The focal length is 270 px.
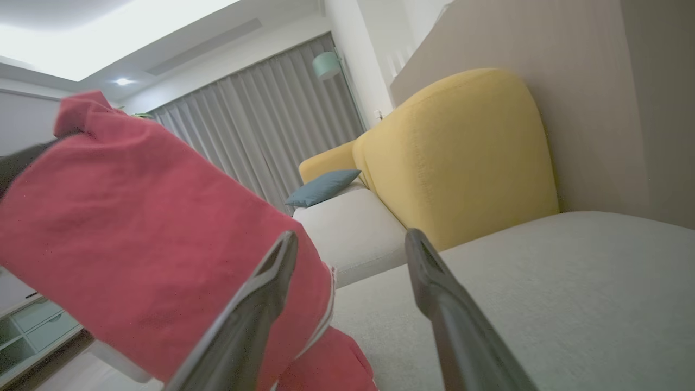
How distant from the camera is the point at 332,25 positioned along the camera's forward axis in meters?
3.06

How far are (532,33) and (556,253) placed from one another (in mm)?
458

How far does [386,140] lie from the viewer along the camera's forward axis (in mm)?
793

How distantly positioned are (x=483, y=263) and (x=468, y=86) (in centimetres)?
37.3

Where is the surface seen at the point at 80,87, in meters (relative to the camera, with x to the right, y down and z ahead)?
(-2.997, -1.459, 2.845)

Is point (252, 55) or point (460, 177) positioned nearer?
point (460, 177)

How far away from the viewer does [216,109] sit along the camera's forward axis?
3571 mm

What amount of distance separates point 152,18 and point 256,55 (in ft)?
3.91

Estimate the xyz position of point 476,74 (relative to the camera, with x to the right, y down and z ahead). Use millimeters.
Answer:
(272, -302, 559)

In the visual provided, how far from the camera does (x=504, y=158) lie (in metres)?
0.56

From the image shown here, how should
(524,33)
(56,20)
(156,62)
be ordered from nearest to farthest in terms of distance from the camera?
(524,33) < (56,20) < (156,62)

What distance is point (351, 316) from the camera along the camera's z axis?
39.1 centimetres

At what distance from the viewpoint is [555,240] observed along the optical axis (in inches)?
15.56

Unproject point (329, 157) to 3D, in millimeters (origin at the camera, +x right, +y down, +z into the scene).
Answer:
(-194, -639, 2872)

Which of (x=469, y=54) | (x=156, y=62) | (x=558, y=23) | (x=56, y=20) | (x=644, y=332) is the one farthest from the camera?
(x=156, y=62)

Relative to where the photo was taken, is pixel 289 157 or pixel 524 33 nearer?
pixel 524 33

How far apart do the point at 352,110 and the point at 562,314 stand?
145.10 inches

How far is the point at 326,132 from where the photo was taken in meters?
3.67

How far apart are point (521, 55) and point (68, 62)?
3.80m

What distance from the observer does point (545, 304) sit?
0.933 feet

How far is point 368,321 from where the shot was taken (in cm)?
36.5

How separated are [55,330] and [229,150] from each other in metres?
2.63
